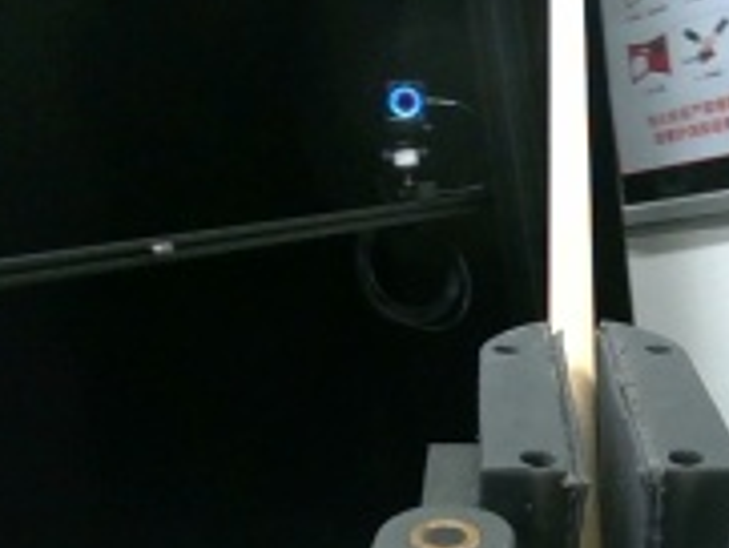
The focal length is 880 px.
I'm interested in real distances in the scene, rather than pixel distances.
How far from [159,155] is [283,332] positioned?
1.192 ft

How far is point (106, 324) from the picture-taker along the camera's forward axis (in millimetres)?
1426

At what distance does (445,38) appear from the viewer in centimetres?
174.5

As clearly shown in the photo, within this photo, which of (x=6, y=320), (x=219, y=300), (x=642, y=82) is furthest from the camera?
(x=642, y=82)

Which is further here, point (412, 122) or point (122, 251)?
point (412, 122)

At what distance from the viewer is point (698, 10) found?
1617 millimetres

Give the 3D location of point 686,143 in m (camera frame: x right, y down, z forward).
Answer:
(0.644, -0.264, 1.698)

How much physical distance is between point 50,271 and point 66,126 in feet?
0.717

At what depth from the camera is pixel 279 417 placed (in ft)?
5.214

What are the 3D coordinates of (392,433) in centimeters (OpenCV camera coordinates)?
(5.9, 31.3, 171.5)

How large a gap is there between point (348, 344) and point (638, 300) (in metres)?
0.674

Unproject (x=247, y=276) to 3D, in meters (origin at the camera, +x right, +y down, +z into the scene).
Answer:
(-0.193, 0.006, 1.555)

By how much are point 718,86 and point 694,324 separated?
49.1cm

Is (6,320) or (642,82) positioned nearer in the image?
(6,320)

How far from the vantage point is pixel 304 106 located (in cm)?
160.0

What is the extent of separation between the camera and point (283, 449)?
1.597 meters

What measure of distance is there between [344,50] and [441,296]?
50.2 centimetres

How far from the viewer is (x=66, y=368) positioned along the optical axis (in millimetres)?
1396

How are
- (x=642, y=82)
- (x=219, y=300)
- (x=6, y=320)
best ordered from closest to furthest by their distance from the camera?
(x=6, y=320) < (x=219, y=300) < (x=642, y=82)

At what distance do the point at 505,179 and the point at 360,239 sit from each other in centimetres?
30.4

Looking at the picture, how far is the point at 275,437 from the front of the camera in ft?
5.207

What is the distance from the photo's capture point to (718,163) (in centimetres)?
164.7
